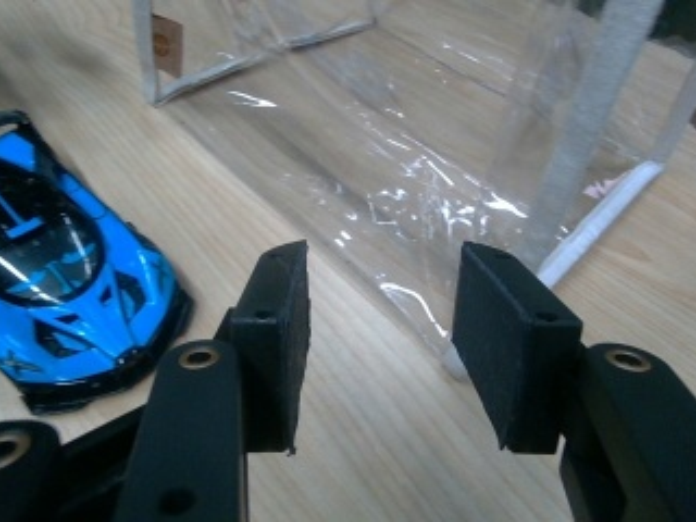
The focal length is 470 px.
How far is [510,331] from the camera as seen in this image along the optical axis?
79 mm

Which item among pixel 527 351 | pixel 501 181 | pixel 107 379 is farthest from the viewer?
pixel 501 181

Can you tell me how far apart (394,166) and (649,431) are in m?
0.223

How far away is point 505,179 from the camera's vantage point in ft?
0.876

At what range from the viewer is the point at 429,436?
16.7 centimetres

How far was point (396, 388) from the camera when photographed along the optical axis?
17.8 centimetres

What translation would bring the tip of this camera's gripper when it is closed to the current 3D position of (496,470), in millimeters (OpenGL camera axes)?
(44, -65, -48)

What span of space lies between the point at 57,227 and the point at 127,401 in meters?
0.074

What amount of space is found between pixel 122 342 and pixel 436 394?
0.375ft

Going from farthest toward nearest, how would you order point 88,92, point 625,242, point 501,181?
point 88,92 > point 501,181 > point 625,242

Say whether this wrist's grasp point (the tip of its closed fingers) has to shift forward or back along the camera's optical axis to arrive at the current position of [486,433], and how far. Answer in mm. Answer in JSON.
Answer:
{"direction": "forward", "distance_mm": 56}

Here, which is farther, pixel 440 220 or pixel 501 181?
pixel 501 181

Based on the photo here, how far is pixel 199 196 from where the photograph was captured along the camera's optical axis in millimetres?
239

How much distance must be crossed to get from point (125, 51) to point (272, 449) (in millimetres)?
348

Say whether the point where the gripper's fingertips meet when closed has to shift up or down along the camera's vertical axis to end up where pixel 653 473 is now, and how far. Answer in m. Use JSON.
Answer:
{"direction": "down", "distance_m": 0.016}

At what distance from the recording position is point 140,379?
6.62 inches

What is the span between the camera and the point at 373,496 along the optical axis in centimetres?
15.2

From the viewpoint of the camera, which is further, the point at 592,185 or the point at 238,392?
the point at 592,185

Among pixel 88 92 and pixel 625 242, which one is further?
pixel 88 92

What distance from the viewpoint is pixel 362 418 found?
0.169m

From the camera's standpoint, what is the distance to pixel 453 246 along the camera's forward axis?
229mm

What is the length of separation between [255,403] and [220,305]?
5.01 inches

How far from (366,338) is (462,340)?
9.0cm

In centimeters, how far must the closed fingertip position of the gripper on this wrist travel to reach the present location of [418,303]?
9.6

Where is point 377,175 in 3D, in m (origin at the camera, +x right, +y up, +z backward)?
(0.016, 0.047, -0.261)

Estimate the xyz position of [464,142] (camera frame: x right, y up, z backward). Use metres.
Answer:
(0.070, 0.072, -0.288)

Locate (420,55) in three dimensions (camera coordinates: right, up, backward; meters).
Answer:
(0.055, 0.157, -0.361)
